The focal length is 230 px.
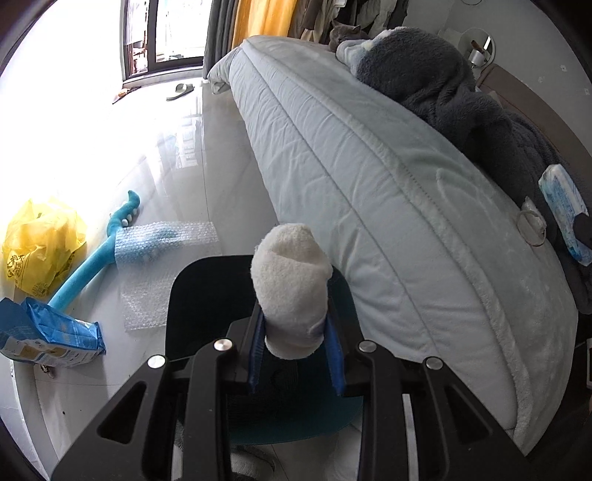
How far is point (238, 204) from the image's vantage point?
2.265 feet

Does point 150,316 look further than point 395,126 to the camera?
Yes

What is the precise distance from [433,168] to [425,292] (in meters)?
0.126

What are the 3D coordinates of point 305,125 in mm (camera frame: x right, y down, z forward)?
(16, -180, 308)

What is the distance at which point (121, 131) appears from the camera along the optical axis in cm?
82.2

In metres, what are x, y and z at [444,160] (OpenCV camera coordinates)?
(0.174, -0.099, 0.208)

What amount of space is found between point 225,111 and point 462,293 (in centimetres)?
127.1

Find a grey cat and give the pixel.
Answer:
(343, 35)

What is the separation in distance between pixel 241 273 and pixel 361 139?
21.5 cm

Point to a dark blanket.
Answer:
(437, 81)

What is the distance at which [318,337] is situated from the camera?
10.6 centimetres

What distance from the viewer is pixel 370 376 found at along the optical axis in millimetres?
64

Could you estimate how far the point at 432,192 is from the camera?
0.589 feet

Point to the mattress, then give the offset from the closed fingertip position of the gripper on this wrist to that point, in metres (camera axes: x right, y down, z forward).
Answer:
(370, 177), offset (0.078, -0.104, 0.088)

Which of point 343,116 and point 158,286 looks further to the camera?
point 158,286

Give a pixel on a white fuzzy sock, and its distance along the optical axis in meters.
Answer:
(291, 292), 0.100 meters

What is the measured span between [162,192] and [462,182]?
791 mm

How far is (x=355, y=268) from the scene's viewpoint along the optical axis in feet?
0.804

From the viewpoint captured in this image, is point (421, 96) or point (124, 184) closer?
point (421, 96)

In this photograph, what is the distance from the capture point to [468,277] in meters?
0.138

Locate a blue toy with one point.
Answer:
(96, 255)

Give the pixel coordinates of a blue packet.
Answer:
[48,337]

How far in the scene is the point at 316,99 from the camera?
291mm
